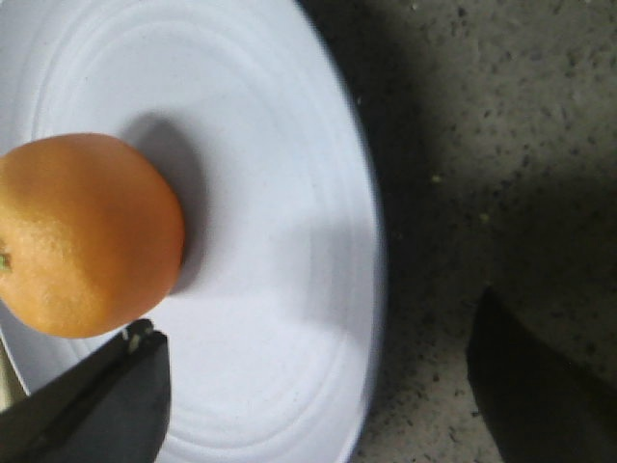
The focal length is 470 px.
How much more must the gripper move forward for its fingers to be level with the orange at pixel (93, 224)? Around 4.5 centimetres to go.
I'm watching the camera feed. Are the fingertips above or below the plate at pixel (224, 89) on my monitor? The fingertips appear below the plate at pixel (224, 89) in the picture.
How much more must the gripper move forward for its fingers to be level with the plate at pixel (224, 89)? Around 7.8 centimetres to go.
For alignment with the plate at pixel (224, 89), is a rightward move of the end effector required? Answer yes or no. no
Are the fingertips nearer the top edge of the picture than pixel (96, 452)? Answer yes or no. Yes.
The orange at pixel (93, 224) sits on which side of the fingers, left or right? From what I can see, left.
